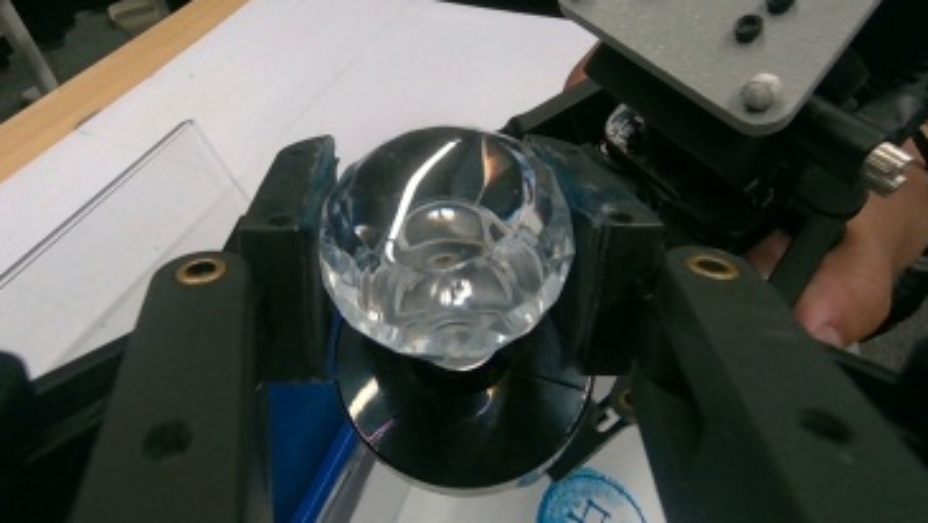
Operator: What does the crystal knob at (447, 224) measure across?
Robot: Around 1.6 in
